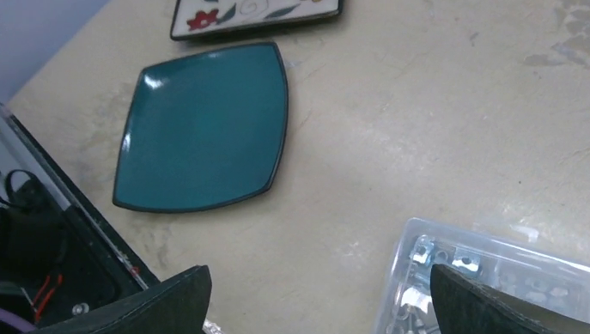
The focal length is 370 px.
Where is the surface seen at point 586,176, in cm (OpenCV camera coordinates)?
(22.8, 0.7, 27.1)

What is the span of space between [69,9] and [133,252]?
1.276 feet

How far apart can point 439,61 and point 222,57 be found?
227 millimetres

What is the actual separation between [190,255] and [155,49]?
27.8 centimetres

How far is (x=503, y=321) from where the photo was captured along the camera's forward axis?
0.271ft

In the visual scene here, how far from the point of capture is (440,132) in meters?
0.325

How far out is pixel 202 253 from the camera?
35.3cm

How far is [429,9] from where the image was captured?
38.2 centimetres

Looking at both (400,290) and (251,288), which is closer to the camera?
(400,290)

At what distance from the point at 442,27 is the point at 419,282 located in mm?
254

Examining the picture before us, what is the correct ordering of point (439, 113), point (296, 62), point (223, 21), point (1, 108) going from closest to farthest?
point (439, 113) < point (296, 62) < point (223, 21) < point (1, 108)

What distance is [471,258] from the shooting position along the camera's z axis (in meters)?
0.268

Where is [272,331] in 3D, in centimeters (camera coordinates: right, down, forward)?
(-1.8, 13.5, 30.3)

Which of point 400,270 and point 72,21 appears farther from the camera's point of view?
point 72,21

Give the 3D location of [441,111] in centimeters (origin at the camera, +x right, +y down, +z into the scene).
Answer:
(13.5, -5.1, 33.3)

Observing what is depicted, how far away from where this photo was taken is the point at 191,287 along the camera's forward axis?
123 millimetres

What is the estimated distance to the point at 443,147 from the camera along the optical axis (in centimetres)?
31.8

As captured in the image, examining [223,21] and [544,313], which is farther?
[223,21]

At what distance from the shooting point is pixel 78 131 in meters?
0.474

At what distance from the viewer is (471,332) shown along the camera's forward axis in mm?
101

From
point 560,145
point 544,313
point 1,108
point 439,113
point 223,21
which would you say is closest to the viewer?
point 544,313

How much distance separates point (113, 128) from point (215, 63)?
0.490 feet

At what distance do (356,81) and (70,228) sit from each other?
1.099 feet
